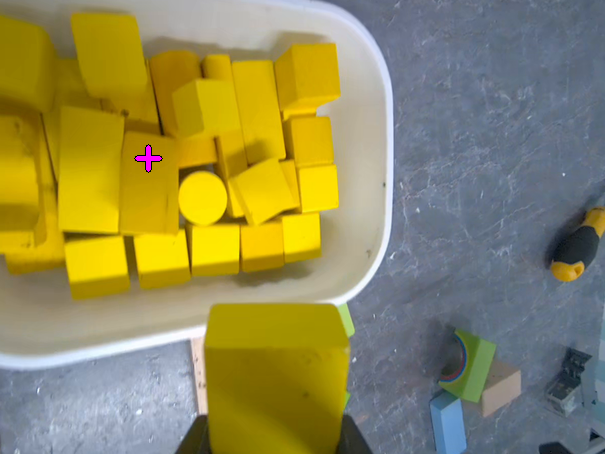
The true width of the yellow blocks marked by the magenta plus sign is 3.0 centimeters.
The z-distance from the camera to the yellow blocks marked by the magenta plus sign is 18.8 centimeters.
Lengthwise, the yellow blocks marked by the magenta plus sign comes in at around 5.4 centimeters.
